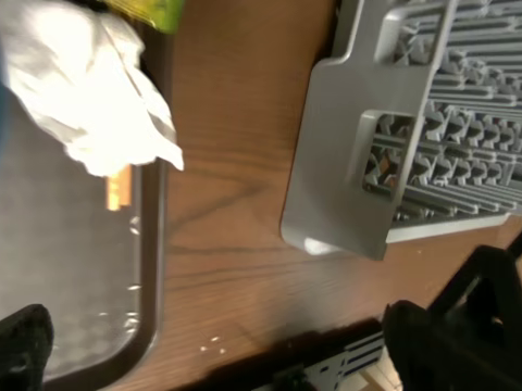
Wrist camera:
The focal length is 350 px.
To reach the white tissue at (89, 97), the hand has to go left.
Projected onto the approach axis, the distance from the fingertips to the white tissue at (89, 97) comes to 12 centimeters.
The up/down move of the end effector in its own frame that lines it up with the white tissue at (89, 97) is 4 centimeters up.
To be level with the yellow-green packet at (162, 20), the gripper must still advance 15 centimeters.
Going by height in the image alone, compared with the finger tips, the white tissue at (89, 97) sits higher.
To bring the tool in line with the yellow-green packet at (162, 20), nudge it left.
